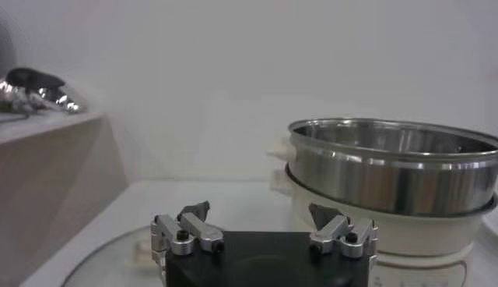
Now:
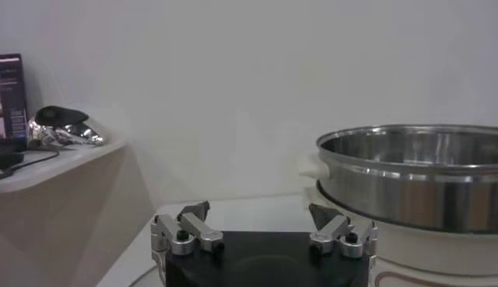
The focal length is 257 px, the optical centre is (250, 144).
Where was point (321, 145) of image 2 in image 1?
[294, 130]
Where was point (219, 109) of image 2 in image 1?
[201, 89]
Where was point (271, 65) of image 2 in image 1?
[258, 50]
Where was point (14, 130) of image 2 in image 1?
out of view
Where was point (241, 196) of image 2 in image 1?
[217, 177]
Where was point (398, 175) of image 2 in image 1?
[360, 159]
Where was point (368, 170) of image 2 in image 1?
[334, 154]
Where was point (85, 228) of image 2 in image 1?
[55, 198]
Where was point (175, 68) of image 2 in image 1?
[160, 42]
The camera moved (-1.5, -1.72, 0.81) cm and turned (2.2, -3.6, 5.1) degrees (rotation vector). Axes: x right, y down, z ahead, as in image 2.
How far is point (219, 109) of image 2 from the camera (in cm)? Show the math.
In image 1: (201, 89)
Lens distortion: small
Without the rotation = (201, 89) rotated by (-2.2, 3.6, -5.1) degrees = (214, 104)
Parallax in x = 214 - 219 = -5 px, too small to triangulate
Depth: about 72.4 cm
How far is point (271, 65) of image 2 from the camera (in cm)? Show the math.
In image 1: (258, 50)
Lens distortion: small
Without the rotation = (258, 50) rotated by (-2.2, 3.6, -5.1) degrees = (266, 60)
Parallax in x = 266 - 271 = -5 px, too small to triangulate
Depth: about 69.4 cm
